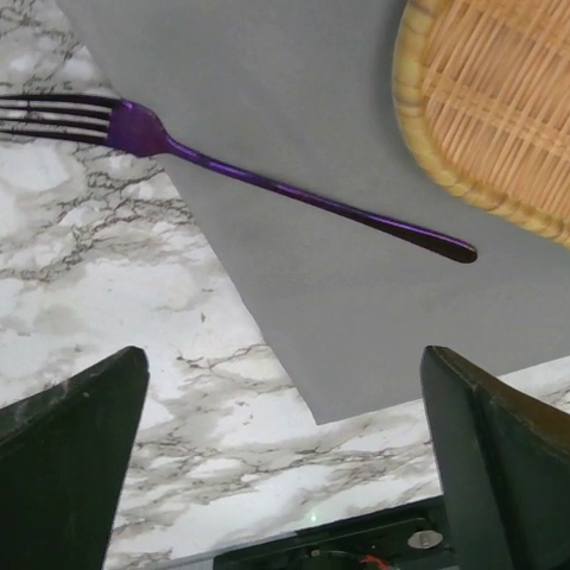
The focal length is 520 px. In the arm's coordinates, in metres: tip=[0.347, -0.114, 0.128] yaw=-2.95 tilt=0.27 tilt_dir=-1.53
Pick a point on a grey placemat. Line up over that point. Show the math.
Grey placemat: pixel (259, 74)
Where the gripper would land: (283, 197)
Error right in the picture ~ -0.008 m
Error up in the picture ~ 0.054 m
Picture right, in the arm's axes = (cos(yaw), sin(yaw)) = (cos(-2.95), sin(-2.95)) = (-0.982, -0.190)
Picture up, in the arm's axes = (-sin(yaw), cos(yaw)) = (0.190, -0.982)
Move = error right * picture right + error up * picture up = -0.008 * (-0.982, -0.190) + 0.054 * (0.190, -0.982) = (0.018, -0.052) m
New position = tip + move = (0.347, -0.114) + (0.018, -0.052) = (0.365, -0.166) m
Distance to move = sqrt(0.018**2 + (-0.052)**2) = 0.055 m
Lined up before the move (within 0.02 m)? 0.055 >= 0.02, so no
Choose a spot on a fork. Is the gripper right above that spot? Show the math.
Fork: pixel (90, 119)
Where the gripper would land: (283, 197)
Error right in the picture ~ -0.081 m
Error up in the picture ~ 0.036 m
Picture right, in the arm's axes = (cos(yaw), sin(yaw)) = (cos(-2.95), sin(-2.95)) = (-0.982, -0.190)
Picture up, in the arm's axes = (-sin(yaw), cos(yaw)) = (0.190, -0.982)
Move = error right * picture right + error up * picture up = -0.081 * (-0.982, -0.190) + 0.036 * (0.190, -0.982) = (0.086, -0.020) m
New position = tip + move = (0.347, -0.114) + (0.086, -0.020) = (0.433, -0.134) m
Distance to move = sqrt(0.086**2 + (-0.020)**2) = 0.088 m
Lined up (within 0.02 m)? 0.088 >= 0.02, so no
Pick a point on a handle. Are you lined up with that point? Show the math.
Handle: pixel (426, 238)
Where the gripper would land: (283, 197)
Error right in the picture ~ 0.070 m
Error up in the picture ~ -0.022 m
Picture right, in the arm's axes = (cos(yaw), sin(yaw)) = (cos(-2.95), sin(-2.95)) = (-0.982, -0.190)
Picture up, in the arm's axes = (-sin(yaw), cos(yaw)) = (0.190, -0.982)
Move = error right * picture right + error up * picture up = 0.070 * (-0.982, -0.190) + (-0.022) * (0.190, -0.982) = (-0.073, 0.008) m
New position = tip + move = (0.347, -0.114) + (-0.073, 0.008) = (0.274, -0.106) m
Distance to move = sqrt((-0.073)**2 + 0.008**2) = 0.073 m
Lined up (within 0.02 m)? 0.073 >= 0.02, so no
